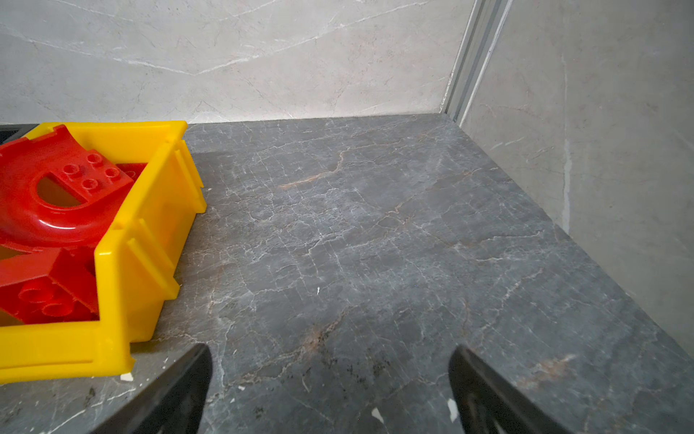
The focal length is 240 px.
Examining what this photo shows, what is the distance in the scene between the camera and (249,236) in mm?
236

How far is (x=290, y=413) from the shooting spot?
5.76 inches

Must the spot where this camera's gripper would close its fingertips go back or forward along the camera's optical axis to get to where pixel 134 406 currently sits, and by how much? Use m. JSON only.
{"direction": "back", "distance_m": 0.037}

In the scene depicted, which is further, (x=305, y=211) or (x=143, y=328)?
(x=305, y=211)

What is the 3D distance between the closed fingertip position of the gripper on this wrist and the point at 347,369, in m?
0.083

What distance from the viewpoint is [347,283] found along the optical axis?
0.674 feet

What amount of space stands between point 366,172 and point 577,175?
250 mm

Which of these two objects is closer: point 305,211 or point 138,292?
point 138,292

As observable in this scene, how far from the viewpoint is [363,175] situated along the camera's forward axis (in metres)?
0.307

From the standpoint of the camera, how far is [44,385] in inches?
6.02

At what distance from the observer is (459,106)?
44.0 centimetres

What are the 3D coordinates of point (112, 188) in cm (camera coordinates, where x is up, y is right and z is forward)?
(2.1, -17.2, 19.0)

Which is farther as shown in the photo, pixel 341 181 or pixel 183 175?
pixel 341 181

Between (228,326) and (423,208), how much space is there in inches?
8.51

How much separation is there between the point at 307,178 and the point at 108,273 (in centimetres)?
20.7

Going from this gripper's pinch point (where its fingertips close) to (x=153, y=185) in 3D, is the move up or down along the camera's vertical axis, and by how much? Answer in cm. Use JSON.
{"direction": "up", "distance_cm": 7.1}

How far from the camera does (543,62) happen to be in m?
0.311

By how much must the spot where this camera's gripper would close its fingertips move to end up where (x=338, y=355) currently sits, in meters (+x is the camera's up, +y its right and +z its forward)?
(-0.040, 0.006, 0.074)

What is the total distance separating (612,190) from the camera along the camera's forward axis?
0.849 feet

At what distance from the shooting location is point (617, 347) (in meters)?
0.175

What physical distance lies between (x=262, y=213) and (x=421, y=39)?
14.48 inches

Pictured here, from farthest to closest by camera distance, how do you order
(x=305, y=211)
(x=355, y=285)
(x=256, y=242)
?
(x=305, y=211) > (x=256, y=242) > (x=355, y=285)

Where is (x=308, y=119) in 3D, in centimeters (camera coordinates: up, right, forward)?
(15.0, -3.8, 40.2)

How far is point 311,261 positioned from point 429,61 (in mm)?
392

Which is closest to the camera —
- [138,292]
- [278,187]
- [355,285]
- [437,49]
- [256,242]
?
[138,292]

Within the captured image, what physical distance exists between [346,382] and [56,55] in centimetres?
53.2

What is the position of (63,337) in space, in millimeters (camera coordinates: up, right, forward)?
(-62, -147, 133)
